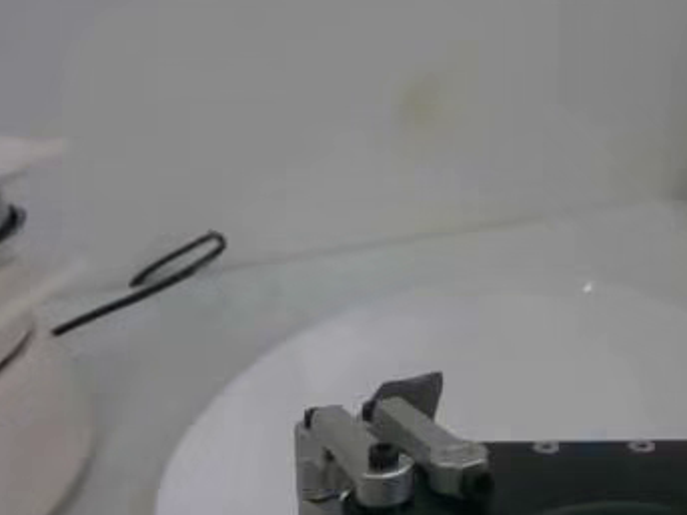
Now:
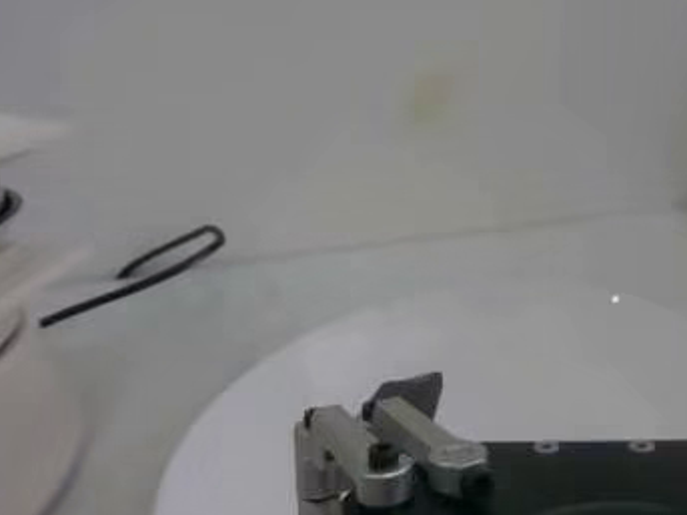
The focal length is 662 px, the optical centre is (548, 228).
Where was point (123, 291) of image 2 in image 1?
[133, 298]
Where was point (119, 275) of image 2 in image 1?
[131, 283]
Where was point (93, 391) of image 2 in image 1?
[105, 394]
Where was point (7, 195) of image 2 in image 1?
[12, 210]
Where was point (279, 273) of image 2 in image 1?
[282, 276]
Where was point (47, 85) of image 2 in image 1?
[53, 104]
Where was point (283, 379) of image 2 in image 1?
[280, 376]
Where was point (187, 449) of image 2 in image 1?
[188, 444]
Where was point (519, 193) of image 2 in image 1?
[513, 189]
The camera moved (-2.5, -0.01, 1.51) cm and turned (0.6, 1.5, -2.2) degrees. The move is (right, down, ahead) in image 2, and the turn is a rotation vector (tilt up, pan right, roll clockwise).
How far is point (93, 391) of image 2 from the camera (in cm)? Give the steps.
In image 1: (105, 394)
Lens distortion: small
Corrected for the turn = (105, 394) rotated by (-0.6, -1.5, 2.2) degrees = (72, 387)
Shift in x = 72 − 93 = -21 px
Pixels from centre = 72 − 548 = -476 px
Depth = (focal length × move right − pixels from centre × move ahead) ÷ shift = (662 × (-2.5) − (-476) × 1.51) ÷ (-21) = (-1655 − (-718.76)) ÷ (-21) = -936.24 ÷ (-21) = 44.6 cm
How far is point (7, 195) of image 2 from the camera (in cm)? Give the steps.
In image 1: (12, 210)
Lens distortion: too large to triangulate
Estimated depth ≈ 34.9 cm
